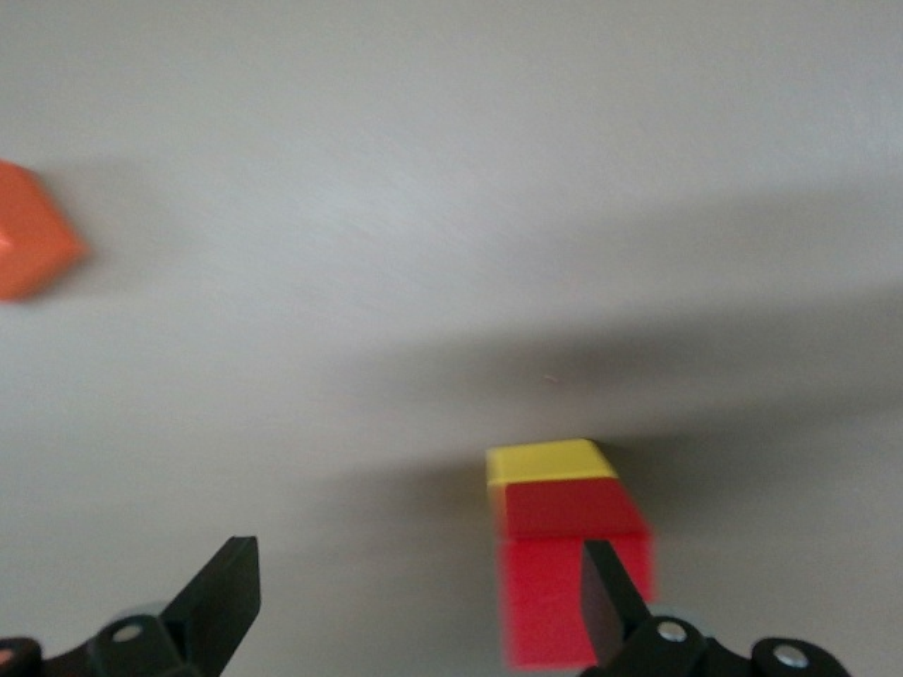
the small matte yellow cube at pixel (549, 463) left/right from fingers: 0.053 meters to the right
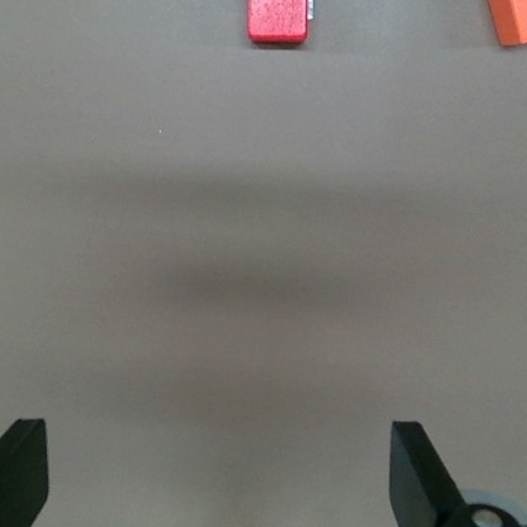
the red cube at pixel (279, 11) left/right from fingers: 0.028 meters to the right
